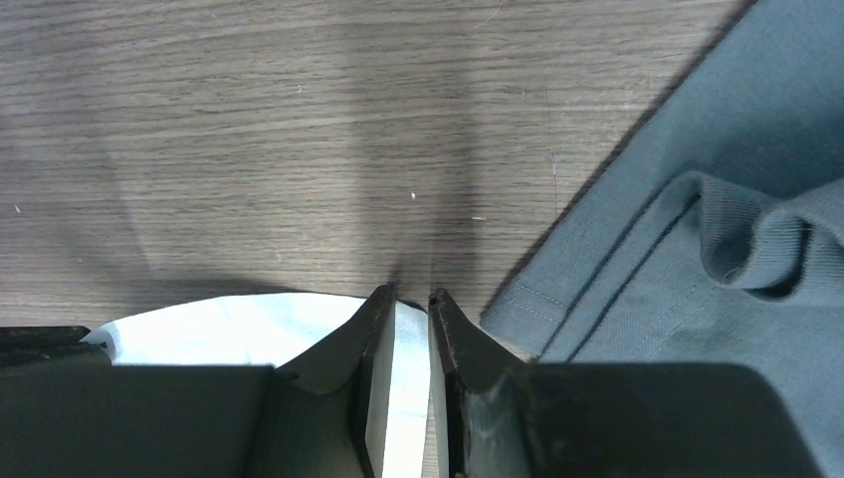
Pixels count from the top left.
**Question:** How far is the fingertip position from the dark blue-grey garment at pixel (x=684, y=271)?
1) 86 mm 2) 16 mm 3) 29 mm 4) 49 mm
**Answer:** 1

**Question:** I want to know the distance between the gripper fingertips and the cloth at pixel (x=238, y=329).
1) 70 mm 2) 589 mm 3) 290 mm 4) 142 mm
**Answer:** 1

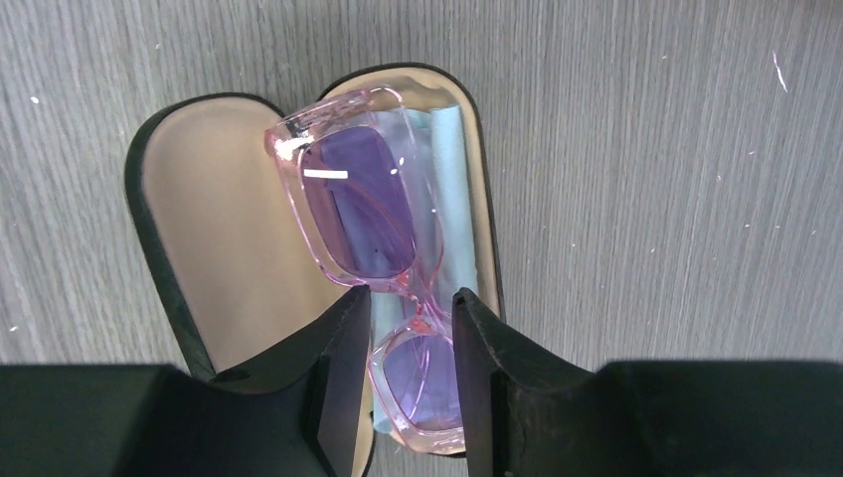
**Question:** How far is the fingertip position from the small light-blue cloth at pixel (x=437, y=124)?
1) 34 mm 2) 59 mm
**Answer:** 2

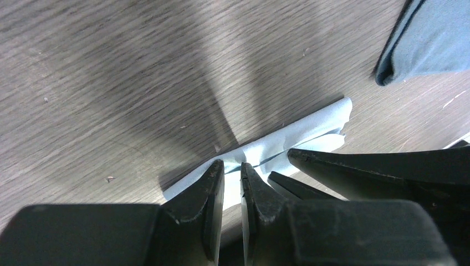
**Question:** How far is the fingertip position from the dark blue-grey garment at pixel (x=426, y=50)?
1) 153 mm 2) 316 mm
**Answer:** 1

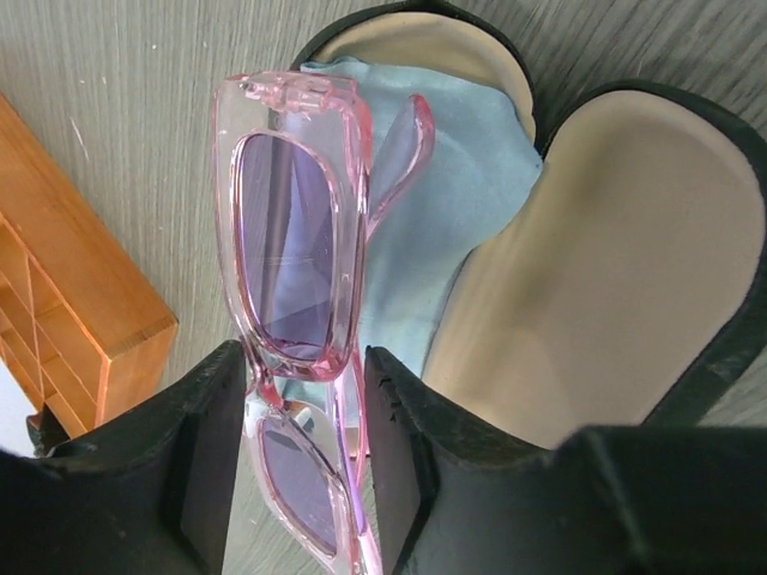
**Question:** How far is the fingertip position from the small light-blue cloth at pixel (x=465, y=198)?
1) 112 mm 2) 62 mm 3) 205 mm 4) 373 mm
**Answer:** 2

